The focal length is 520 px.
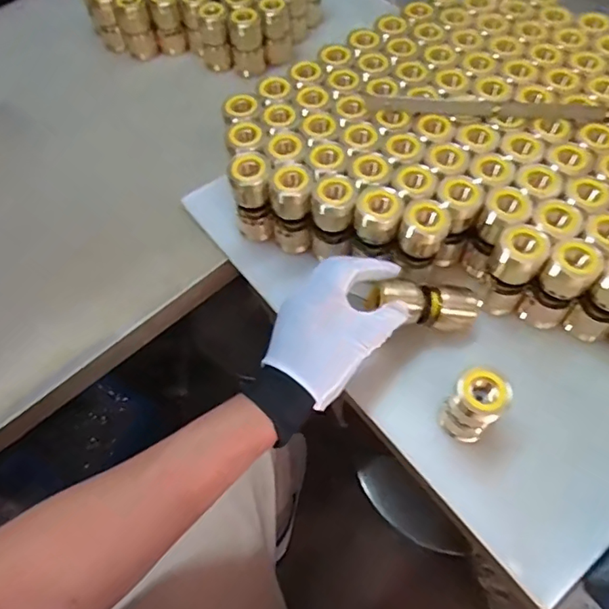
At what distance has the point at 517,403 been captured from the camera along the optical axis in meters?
0.45

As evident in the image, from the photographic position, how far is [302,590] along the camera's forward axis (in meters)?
1.06

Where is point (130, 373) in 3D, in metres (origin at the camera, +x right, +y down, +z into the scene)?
(-0.387, 0.153, 1.161)

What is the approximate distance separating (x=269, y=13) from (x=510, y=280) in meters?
0.47

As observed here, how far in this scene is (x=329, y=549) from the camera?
1.09 m

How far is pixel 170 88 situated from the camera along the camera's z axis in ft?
2.40

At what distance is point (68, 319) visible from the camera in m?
0.51

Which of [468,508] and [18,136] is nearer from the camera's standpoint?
[468,508]

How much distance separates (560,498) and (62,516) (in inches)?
14.67

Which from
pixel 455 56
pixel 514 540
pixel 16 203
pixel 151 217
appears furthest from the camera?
pixel 151 217

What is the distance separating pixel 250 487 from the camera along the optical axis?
1.963 ft

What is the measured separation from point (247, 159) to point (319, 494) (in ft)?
2.76

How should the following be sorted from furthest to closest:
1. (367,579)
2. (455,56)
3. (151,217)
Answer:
(367,579), (151,217), (455,56)

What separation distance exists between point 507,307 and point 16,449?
3.390ft

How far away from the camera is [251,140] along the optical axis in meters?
0.50

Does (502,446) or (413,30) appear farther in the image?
(413,30)

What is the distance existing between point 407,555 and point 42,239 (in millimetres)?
895

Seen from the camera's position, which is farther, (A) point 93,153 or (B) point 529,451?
(A) point 93,153

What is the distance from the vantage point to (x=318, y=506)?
3.657 ft

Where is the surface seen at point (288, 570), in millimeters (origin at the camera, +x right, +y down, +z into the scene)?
(-33, 549, 1074)

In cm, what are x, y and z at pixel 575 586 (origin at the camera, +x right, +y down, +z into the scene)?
(20.0, 20.8, 38.5)

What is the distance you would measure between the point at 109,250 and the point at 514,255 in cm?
48.6

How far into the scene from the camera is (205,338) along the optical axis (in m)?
1.21
